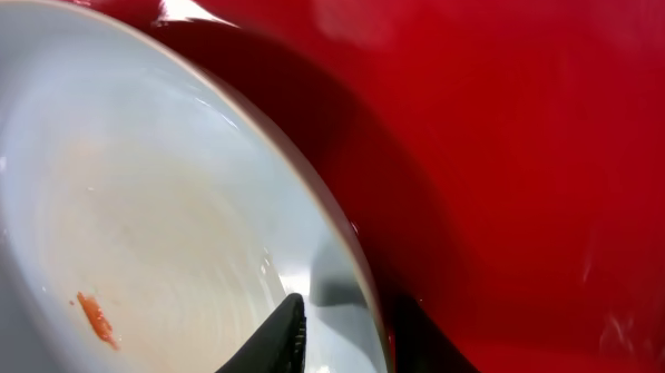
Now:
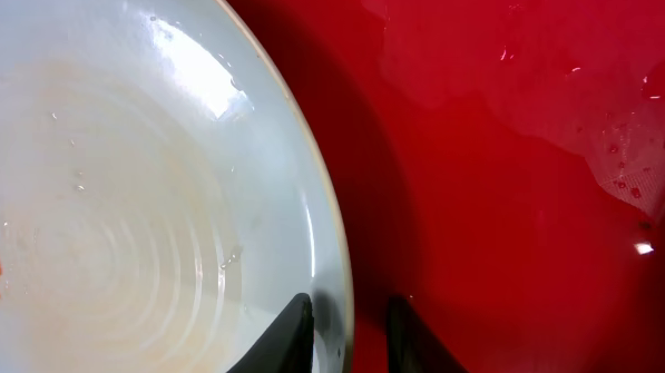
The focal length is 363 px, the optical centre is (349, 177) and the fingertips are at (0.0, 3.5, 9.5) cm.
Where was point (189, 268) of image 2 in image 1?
[234, 282]
